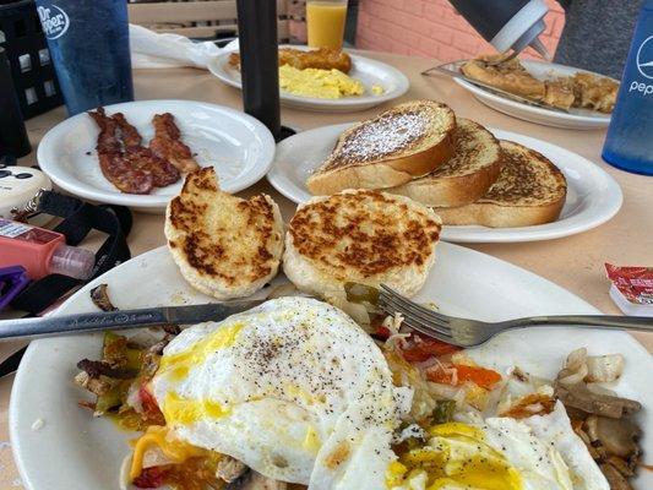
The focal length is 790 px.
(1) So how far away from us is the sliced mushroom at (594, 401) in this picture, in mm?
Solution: 397
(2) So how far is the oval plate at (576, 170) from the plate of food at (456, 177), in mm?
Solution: 133
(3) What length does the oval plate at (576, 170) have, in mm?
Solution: 264
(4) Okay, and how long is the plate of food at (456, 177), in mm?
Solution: 254
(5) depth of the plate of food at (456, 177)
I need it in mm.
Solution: 549
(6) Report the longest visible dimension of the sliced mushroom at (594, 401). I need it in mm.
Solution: 44
